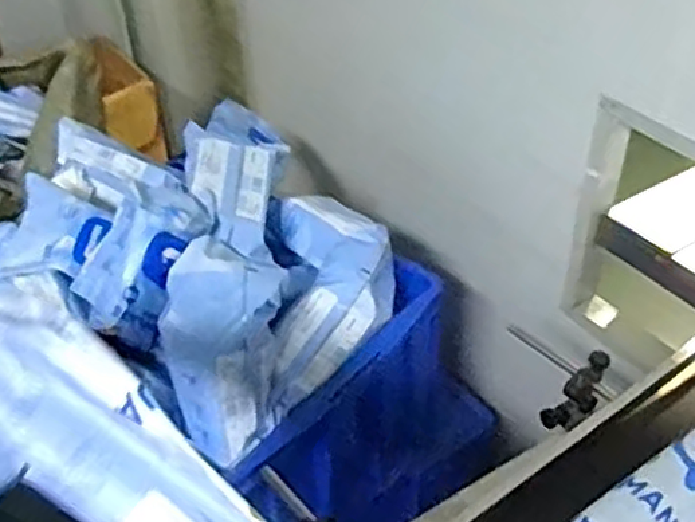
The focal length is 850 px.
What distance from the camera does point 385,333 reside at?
112.7cm

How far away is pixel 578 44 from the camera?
1.295 meters

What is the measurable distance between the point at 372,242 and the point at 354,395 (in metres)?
0.217

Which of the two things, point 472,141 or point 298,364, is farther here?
point 472,141

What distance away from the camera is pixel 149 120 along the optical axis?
238.3cm

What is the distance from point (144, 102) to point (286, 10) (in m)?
0.670

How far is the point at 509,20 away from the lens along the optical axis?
1402mm

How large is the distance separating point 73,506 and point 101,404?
0.065m

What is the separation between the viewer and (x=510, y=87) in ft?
4.567

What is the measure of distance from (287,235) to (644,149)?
21.50 inches

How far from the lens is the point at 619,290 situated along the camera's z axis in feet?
3.949

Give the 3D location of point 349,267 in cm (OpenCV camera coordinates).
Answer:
(0.5, 1.1, 116.3)

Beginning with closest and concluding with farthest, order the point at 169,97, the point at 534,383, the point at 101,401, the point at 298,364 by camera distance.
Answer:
the point at 101,401
the point at 298,364
the point at 534,383
the point at 169,97

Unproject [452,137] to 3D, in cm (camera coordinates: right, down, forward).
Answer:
(18.5, -21.2, 147.2)

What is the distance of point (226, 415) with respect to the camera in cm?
101.7

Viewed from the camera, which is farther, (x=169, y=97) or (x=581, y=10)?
(x=169, y=97)

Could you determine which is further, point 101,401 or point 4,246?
point 4,246

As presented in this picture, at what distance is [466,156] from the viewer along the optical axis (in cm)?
145.1

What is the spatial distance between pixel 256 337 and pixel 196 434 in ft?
0.439

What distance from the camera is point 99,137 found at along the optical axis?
1.275 metres

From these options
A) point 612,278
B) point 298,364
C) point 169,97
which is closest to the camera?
point 298,364

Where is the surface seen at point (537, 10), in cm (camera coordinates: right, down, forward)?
(30.4, -39.7, 135.6)

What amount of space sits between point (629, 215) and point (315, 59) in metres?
0.883
